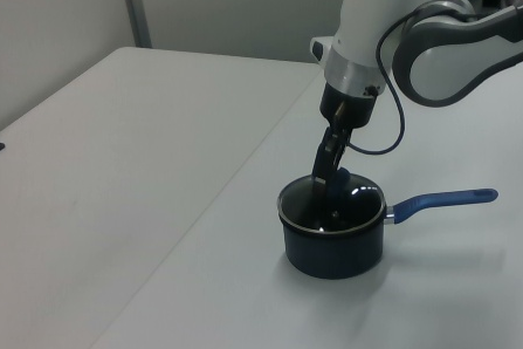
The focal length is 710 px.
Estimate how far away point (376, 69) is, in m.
0.923
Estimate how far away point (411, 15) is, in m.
0.890
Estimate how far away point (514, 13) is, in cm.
78.6
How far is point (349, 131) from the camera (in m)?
1.037
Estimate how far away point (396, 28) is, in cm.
89.1
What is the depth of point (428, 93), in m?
0.832
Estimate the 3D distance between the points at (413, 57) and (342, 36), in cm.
13.6
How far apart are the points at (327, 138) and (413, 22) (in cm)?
21.0
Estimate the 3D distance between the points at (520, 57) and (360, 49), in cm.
20.2
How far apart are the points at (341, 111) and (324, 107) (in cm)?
2.8
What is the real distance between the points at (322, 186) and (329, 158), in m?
0.073
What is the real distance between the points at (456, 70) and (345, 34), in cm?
17.0
